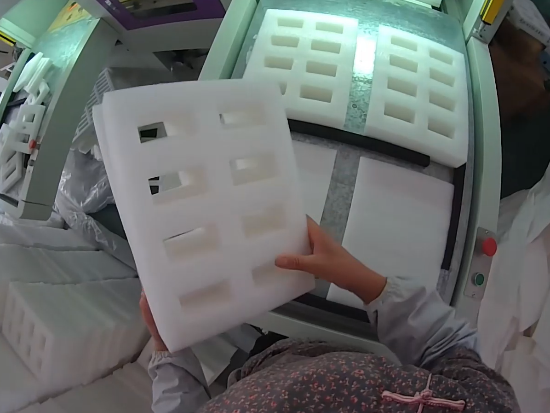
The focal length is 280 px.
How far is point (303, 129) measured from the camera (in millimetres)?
625

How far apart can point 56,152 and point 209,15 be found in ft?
2.523

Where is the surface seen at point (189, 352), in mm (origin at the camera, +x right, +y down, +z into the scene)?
(-135, 236, 402)

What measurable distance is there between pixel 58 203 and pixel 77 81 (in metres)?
1.249

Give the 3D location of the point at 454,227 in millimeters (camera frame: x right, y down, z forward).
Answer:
(398, 35, 533)

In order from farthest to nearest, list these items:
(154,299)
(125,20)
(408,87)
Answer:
(125,20) > (408,87) > (154,299)

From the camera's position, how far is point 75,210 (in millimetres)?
1570

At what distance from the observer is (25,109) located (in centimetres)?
81.0

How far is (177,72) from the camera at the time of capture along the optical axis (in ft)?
4.531

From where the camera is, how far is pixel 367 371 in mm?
227

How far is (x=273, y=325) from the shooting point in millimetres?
524

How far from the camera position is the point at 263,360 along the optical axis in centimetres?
45.5

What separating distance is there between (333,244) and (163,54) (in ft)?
4.393

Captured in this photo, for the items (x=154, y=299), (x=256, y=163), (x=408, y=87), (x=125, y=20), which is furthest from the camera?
(x=125, y=20)

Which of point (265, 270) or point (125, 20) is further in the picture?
point (125, 20)

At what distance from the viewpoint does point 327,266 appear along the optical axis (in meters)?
0.366

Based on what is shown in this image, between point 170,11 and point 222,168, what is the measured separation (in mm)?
923

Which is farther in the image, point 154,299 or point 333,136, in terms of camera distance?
point 333,136

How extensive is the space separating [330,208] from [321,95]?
242mm

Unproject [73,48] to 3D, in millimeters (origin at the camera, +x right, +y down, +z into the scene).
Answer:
(-859, -749, 887)

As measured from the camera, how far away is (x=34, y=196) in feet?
2.603

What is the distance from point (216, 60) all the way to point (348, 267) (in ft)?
2.025

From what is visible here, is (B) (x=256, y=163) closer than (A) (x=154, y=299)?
No
